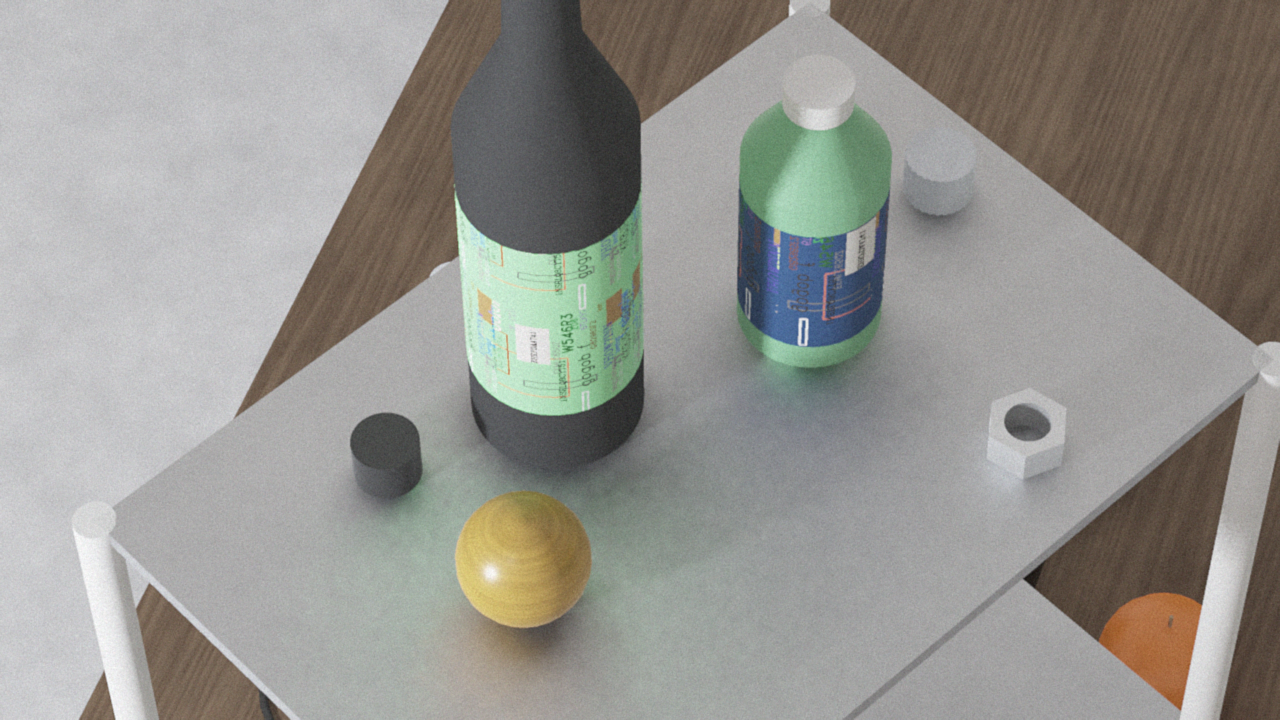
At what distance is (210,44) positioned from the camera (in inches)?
137.69

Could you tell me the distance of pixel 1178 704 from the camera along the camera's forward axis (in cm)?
227.2

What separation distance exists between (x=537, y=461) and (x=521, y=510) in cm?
8.0

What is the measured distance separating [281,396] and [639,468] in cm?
16.2

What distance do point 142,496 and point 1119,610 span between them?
2.693ft

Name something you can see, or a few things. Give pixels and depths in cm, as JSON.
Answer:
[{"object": "bottle", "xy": [813, 220], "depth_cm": 161.3}, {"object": "cylinder", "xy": [386, 455], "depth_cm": 164.3}]

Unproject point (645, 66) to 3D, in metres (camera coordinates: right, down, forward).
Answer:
(0.004, -0.201, 2.632)

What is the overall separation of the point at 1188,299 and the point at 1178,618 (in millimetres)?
593

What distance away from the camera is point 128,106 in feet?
11.33

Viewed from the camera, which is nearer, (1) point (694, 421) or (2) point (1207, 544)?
(1) point (694, 421)

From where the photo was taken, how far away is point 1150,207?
8.382 ft

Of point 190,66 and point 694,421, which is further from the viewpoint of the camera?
point 190,66

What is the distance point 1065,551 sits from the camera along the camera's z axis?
2.39 m

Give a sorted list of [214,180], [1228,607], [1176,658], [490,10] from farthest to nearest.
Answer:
[214,180] > [490,10] > [1176,658] > [1228,607]

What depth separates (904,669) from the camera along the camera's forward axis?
1.60 meters

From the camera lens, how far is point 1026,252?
1.73 metres

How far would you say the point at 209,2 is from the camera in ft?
11.57

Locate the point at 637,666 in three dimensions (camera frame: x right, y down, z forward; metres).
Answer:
(-0.001, 0.128, 1.605)
